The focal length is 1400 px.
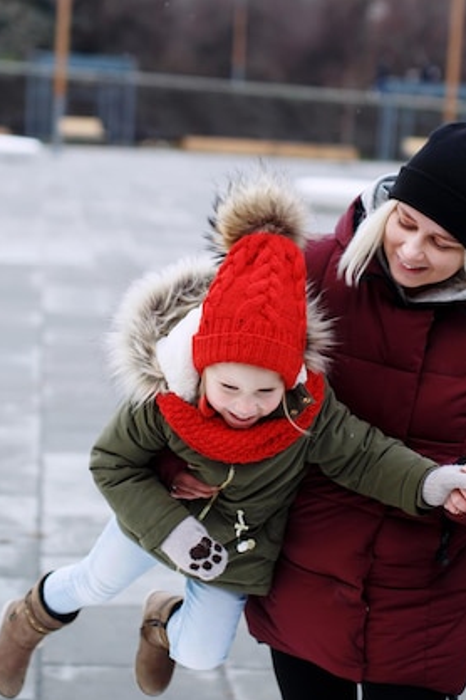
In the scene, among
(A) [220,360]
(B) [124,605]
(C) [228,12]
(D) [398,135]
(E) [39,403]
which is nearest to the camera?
(A) [220,360]

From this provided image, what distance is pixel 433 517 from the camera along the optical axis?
2373mm

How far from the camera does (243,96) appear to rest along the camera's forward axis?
3543 cm

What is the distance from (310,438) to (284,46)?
46889 millimetres

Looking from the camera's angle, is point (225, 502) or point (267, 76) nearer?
point (225, 502)

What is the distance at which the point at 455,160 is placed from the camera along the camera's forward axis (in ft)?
7.54

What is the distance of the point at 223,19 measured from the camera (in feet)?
149

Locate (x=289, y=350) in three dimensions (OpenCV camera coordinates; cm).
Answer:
(9, 0, 222)

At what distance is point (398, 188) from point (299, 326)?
30 cm

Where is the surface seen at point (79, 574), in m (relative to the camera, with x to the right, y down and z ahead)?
(-0.29, 0.43, 2.65)

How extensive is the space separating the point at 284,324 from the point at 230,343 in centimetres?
9

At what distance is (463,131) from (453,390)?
0.43m

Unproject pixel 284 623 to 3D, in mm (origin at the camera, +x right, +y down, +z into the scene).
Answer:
(89, 475, 2433)

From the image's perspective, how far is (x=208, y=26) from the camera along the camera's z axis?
148 feet

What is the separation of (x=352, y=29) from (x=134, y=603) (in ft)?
150

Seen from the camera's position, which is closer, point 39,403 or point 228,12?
point 39,403

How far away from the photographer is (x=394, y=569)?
237 centimetres

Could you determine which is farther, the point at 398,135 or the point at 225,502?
the point at 398,135

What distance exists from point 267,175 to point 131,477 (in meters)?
0.57

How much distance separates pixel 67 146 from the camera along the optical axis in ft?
98.2

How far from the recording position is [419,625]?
93.2 inches

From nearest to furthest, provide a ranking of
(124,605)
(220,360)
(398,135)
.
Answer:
(220,360) < (124,605) < (398,135)

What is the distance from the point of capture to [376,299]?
2.39m
